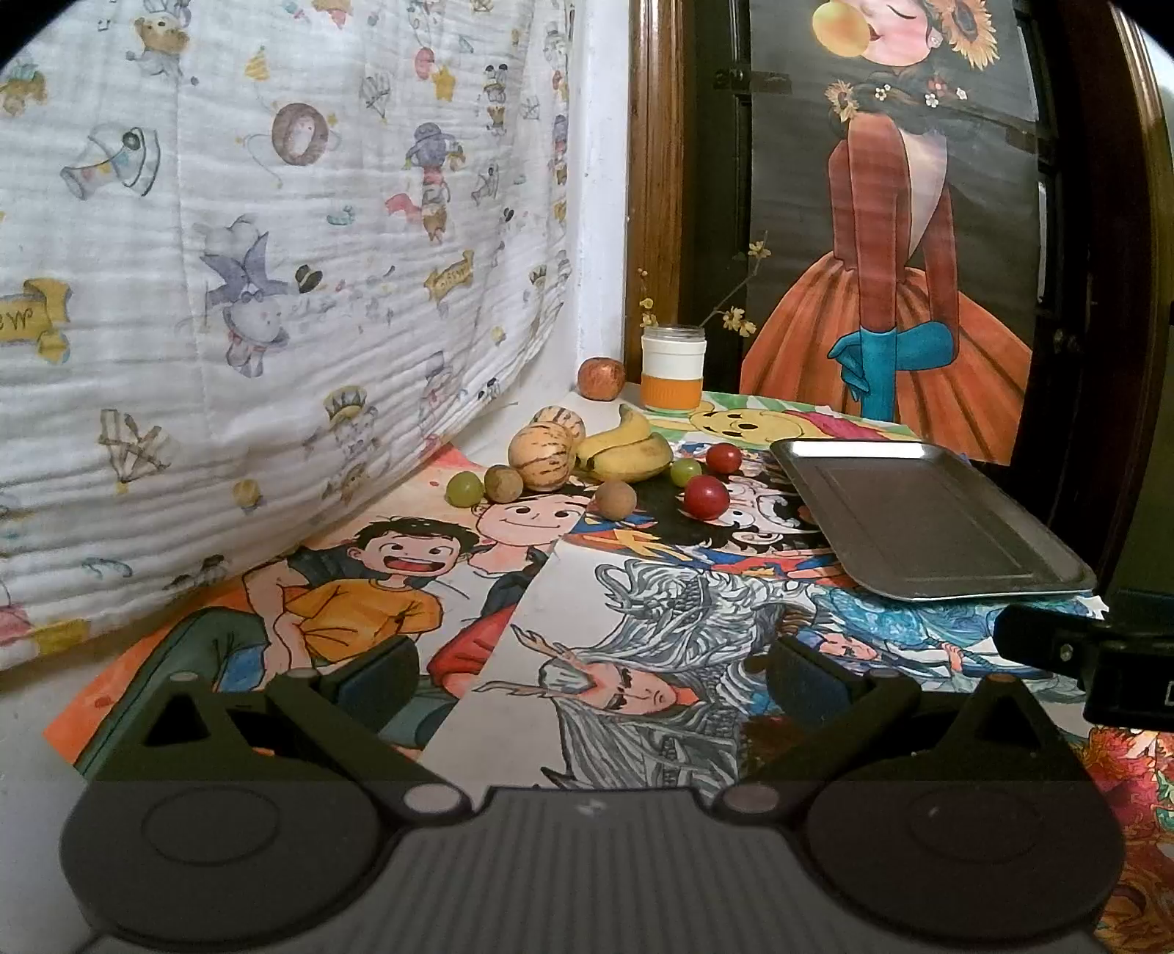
Putting the green grape at x=462, y=492 into the spot the red cherry tomato at x=706, y=498 currently occupies means moving it which way in the image, left or right?
Answer:
Right
If this photo were printed on thin paper and viewed through the back against a light, would the red cherry tomato at x=706, y=498 appear to the left or right of the green grape at x=462, y=492?
Answer:
Left
Counting pixel columns from the left edge, does the metal tray at x=915, y=525 come before the middle column?
Answer:
No
Which side should I shove the metal tray at x=915, y=525 from, right or left, so it slides out of the frame across the more distant side edge?
Answer:
Right
